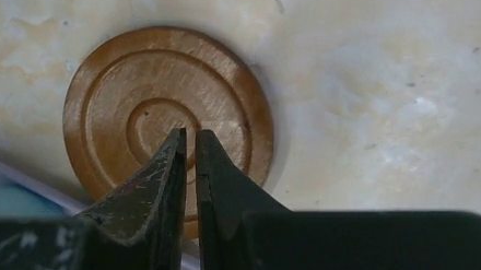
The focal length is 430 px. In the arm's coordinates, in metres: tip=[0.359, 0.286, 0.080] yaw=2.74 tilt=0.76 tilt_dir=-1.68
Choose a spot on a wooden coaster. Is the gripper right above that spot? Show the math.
Wooden coaster: pixel (167, 95)
Where the gripper would land: (224, 101)
Offset right in the image ~ -0.029 m
Offset up in the image ~ 0.001 m
Image right, in the arm's axes = (cos(yaw), sin(yaw)) = (cos(2.74), sin(2.74)) = (-0.920, 0.391)
Image up, in the arm's axes = (-sin(yaw), cos(yaw)) = (-0.391, -0.920)
Move = offset right * image right + offset up * image up = -0.029 * (-0.920, 0.391) + 0.001 * (-0.391, -0.920) = (0.026, -0.012) m
New position = tip + move = (0.359, 0.286) + (0.026, -0.012) = (0.385, 0.274) m
Distance to move = sqrt(0.026**2 + (-0.012)**2) = 0.029 m
Lined up (within 0.02 m)? 0.029 >= 0.02, so no
